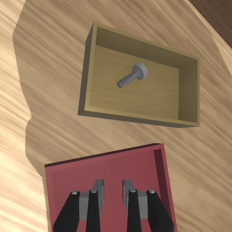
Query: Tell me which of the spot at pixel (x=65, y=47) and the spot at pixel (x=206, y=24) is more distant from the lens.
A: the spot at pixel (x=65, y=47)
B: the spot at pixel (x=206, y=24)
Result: B
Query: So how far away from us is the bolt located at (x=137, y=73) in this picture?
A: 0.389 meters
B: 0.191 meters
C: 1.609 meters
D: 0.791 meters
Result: B
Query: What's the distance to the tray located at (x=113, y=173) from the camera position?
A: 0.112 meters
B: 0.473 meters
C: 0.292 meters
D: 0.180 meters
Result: D
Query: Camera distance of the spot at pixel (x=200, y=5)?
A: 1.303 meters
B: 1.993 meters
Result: A
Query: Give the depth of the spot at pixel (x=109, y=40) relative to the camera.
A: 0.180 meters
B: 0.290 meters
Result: A
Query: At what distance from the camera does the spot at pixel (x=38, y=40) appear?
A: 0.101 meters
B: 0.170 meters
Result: B
